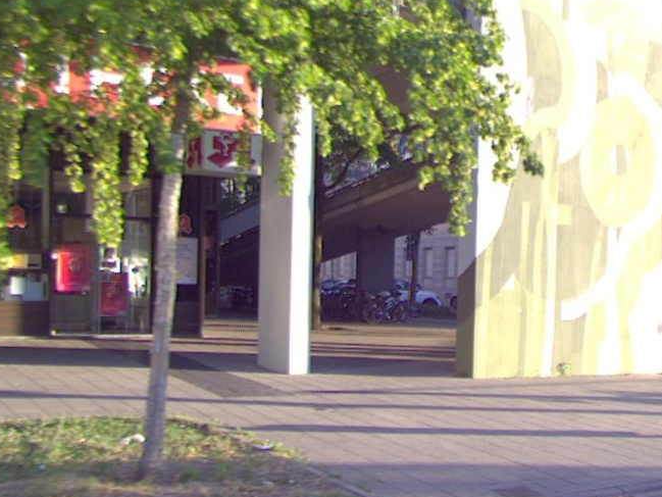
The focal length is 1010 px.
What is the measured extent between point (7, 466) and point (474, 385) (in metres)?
7.05

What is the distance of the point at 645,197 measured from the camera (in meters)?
16.8

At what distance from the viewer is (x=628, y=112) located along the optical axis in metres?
16.7

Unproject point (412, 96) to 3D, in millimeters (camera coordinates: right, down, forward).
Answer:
(564, -982, 6884)

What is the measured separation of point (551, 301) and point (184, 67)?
30.8ft

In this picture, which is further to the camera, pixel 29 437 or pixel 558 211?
pixel 558 211

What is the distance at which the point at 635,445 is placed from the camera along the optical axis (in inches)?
381

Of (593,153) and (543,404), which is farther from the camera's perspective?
(593,153)

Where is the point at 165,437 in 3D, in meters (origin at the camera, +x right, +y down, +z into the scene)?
(-1.49, 1.69, 9.71)

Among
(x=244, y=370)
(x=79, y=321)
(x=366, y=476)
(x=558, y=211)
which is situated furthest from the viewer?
(x=79, y=321)

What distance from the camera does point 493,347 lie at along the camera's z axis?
1545 centimetres

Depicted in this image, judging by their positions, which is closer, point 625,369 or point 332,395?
point 332,395

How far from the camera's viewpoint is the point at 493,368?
1545cm

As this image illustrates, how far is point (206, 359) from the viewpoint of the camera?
1613cm

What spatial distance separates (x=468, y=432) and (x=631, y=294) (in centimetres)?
749

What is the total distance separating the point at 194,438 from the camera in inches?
378

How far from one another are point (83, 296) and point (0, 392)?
31.8ft

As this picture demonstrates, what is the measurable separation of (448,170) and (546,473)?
2903 mm

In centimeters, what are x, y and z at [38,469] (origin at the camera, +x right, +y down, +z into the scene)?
(-221, 165, 823)

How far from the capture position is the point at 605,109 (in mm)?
16480

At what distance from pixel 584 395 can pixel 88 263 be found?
10.6 meters

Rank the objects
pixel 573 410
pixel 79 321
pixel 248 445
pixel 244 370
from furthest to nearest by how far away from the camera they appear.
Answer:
1. pixel 79 321
2. pixel 244 370
3. pixel 573 410
4. pixel 248 445

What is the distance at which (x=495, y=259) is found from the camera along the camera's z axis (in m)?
15.5
